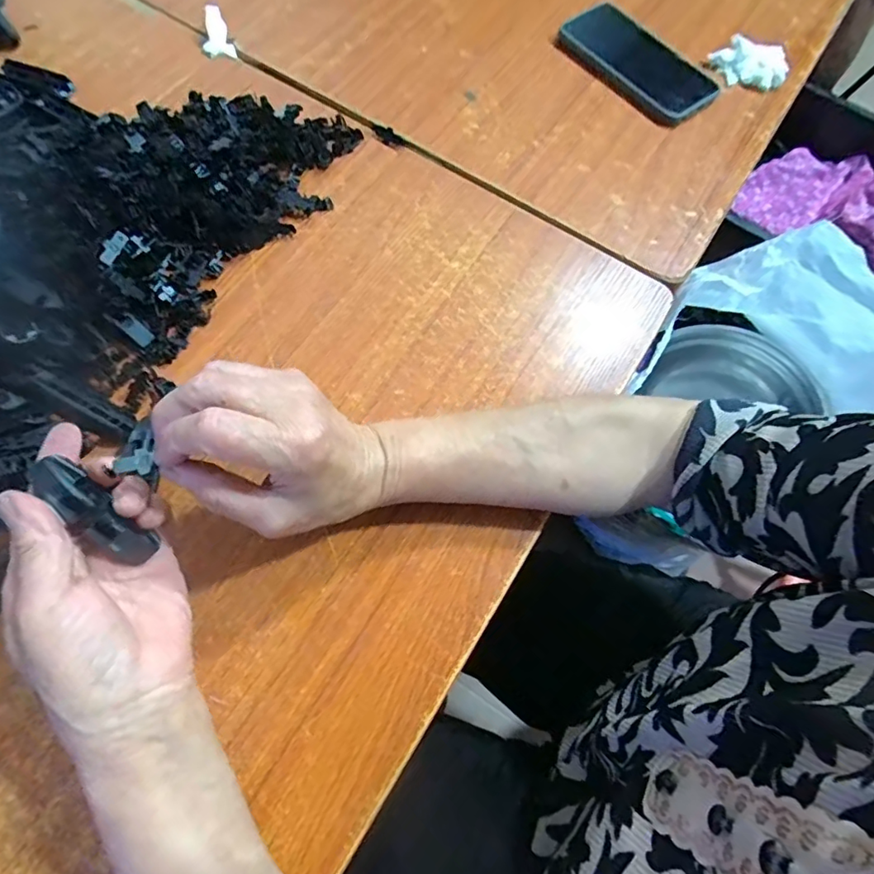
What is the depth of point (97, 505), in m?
0.264
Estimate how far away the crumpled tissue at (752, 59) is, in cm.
53.6
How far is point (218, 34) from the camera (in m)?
0.511
